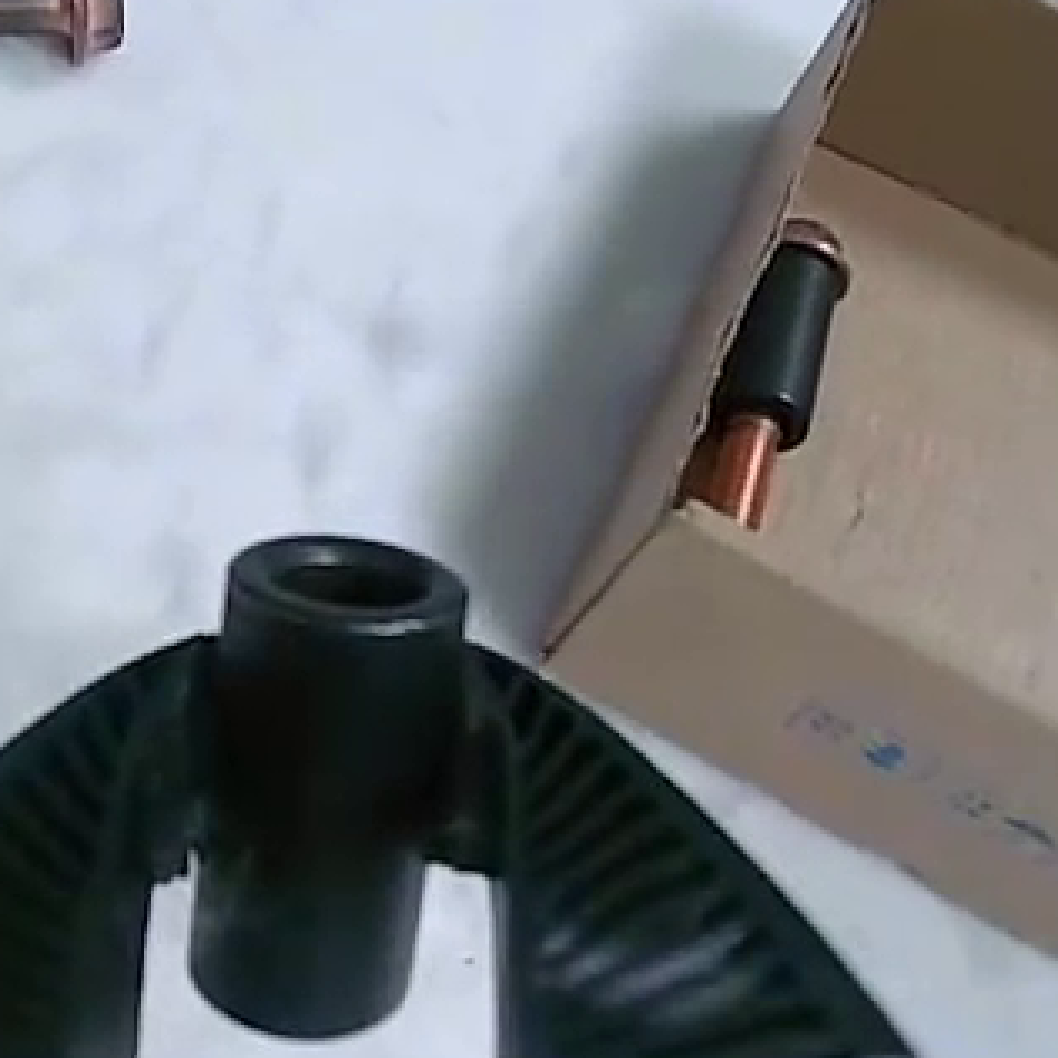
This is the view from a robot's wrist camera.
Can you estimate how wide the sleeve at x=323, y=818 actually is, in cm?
2.1 cm
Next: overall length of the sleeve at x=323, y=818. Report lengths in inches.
1.6 in
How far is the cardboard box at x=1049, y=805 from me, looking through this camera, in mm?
187 mm
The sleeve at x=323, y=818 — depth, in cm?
11.8 cm
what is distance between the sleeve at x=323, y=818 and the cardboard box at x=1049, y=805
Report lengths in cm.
11.3 cm
